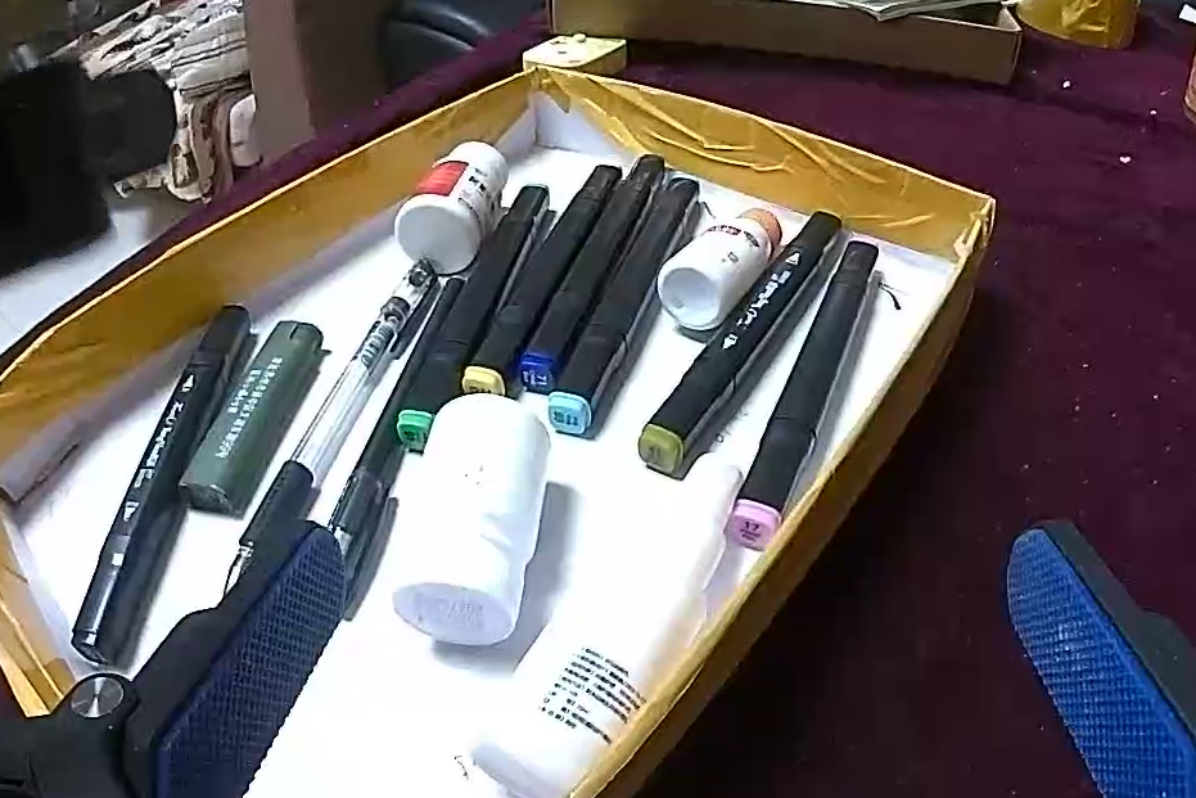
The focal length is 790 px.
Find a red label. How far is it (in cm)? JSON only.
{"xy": [447, 179], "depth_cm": 29.1}
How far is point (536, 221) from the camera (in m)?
0.31
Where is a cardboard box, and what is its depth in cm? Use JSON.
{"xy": [793, 14], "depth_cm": 44.7}
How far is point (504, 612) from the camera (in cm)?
16.4
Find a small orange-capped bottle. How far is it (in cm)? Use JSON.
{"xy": [722, 258], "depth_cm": 26.2}
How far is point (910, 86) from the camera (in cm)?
45.1
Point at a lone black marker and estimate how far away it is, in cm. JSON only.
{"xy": [163, 477], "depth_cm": 19.7}
